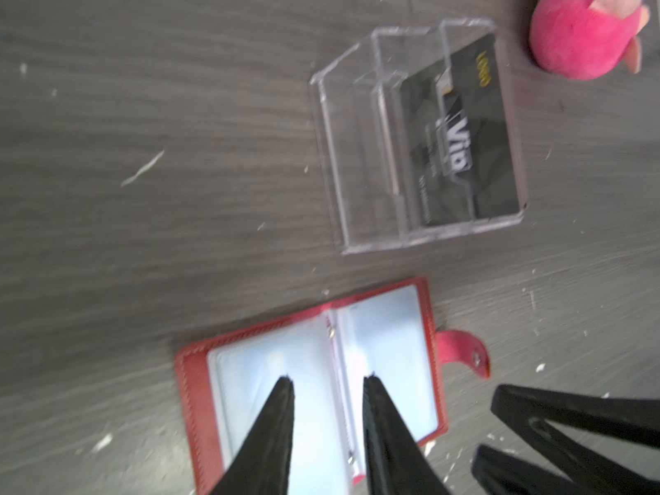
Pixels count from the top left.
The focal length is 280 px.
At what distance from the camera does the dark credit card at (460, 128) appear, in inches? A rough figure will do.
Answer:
6
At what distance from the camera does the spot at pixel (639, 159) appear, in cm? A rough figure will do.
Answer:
38
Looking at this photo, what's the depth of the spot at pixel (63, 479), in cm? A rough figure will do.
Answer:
12
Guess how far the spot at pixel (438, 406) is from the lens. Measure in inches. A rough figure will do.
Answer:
8
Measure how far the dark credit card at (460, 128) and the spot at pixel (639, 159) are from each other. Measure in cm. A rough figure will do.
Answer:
41
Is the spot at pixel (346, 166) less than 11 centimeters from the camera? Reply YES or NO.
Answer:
NO
